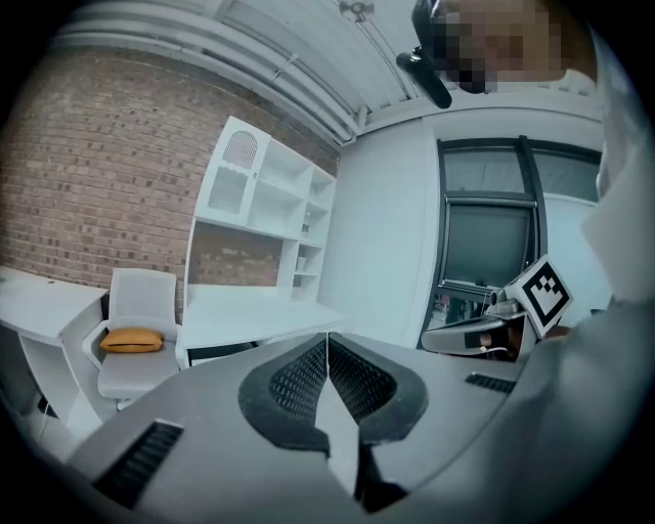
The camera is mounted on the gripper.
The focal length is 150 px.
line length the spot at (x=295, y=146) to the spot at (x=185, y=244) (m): 1.31
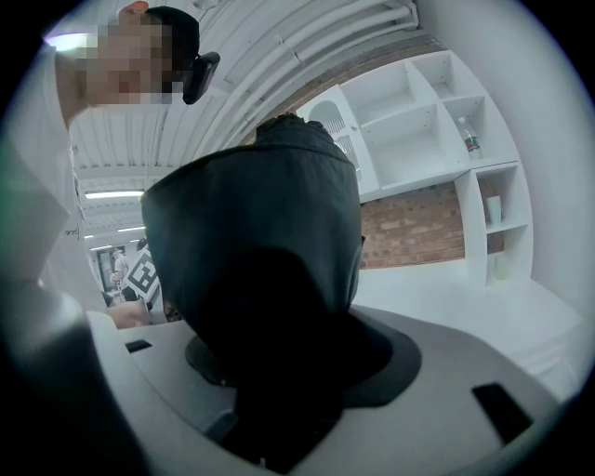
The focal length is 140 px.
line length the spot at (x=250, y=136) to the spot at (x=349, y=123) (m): 1.43
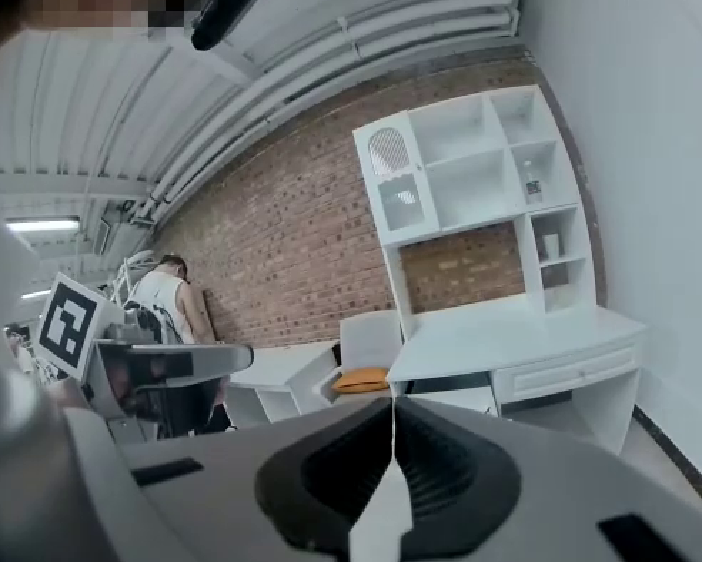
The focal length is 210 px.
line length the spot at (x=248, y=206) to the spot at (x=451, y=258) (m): 1.71
